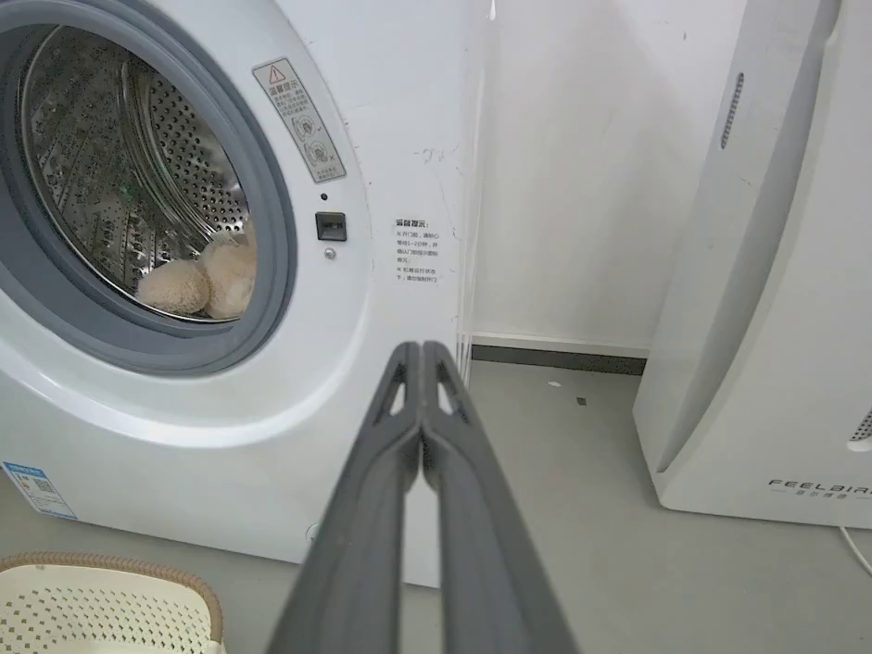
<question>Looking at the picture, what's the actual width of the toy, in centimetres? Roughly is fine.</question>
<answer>8 cm.</answer>
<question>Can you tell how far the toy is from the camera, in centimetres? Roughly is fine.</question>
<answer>55 cm.</answer>
